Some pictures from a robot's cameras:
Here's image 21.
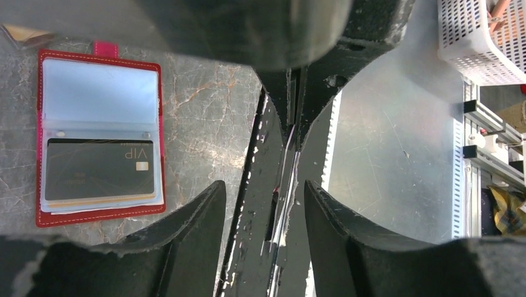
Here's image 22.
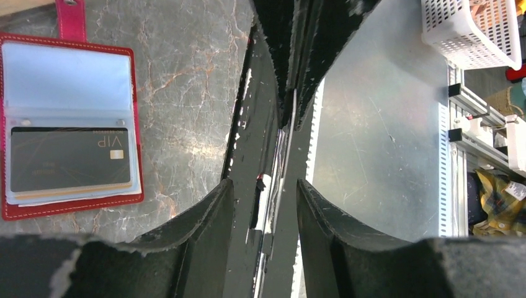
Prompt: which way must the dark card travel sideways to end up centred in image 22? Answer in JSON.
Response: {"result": "right"}

